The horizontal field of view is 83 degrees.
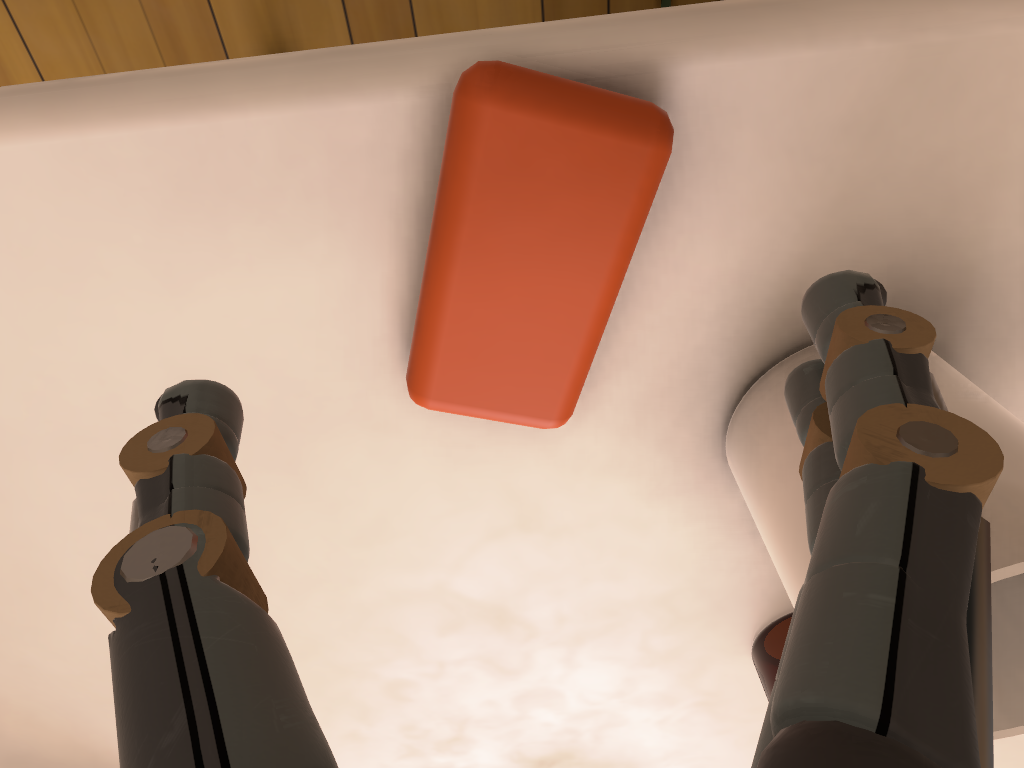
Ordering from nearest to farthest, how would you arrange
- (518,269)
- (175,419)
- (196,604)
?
(196,604)
(175,419)
(518,269)

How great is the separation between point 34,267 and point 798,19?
21.5 centimetres

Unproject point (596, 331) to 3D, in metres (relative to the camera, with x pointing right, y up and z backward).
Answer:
(0.024, 0.015, -0.165)

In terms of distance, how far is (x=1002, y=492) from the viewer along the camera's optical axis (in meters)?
0.126

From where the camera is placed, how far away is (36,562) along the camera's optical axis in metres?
0.238

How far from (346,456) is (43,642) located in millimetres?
193

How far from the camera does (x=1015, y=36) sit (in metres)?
0.141

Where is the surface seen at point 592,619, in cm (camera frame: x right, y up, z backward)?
(3.8, -11.1, -27.3)

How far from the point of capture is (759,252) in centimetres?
17.1

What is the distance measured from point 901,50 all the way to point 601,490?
160 millimetres

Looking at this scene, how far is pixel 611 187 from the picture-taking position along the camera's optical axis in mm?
141

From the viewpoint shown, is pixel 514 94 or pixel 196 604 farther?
pixel 514 94

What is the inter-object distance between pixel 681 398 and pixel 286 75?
15.2 cm

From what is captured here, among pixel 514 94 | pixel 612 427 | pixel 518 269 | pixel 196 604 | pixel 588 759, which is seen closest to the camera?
pixel 196 604

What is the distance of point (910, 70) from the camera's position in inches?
5.69

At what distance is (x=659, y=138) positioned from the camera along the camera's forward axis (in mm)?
136

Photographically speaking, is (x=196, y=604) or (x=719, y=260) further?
(x=719, y=260)

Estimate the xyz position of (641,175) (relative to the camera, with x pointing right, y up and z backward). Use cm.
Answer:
(3.1, 5.0, -14.0)

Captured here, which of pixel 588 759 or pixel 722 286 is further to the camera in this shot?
pixel 588 759

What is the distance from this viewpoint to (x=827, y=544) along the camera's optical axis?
62 mm

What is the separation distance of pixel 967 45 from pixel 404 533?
231mm

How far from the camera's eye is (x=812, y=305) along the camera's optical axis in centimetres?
10.6

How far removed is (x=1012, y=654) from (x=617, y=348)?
0.140 meters
